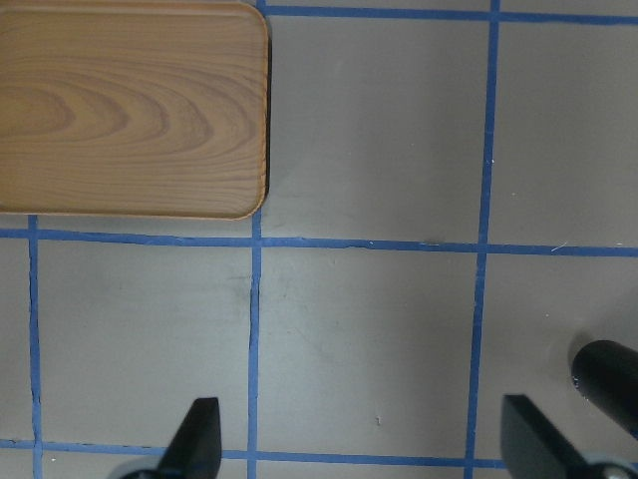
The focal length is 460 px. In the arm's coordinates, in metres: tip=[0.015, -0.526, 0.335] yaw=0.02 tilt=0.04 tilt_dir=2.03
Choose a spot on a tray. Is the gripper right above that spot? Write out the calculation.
Tray: pixel (134, 102)
Spot straight below the gripper: (339, 273)
Error right in the picture ≈ -0.215 m
Error up in the picture ≈ 0.183 m
Picture right, in the arm's axes = (cos(yaw), sin(yaw)) = (cos(0.02), sin(0.02)) = (1.000, 0.020)
Picture up, in the arm's axes = (-sin(yaw), cos(yaw)) = (-0.020, 1.000)
Move = error right × picture right + error up × picture up = -0.215 × (1.000, 0.020) + 0.183 × (-0.020, 1.000) = (-0.219, 0.179) m
New position = tip + move = (0.015, -0.526) + (-0.219, 0.179) = (-0.204, -0.347) m
Distance to move = √((-0.219)² + 0.179²) = 0.283 m
Lined up (within 0.02 m)? 0.283 ≥ 0.02, so no
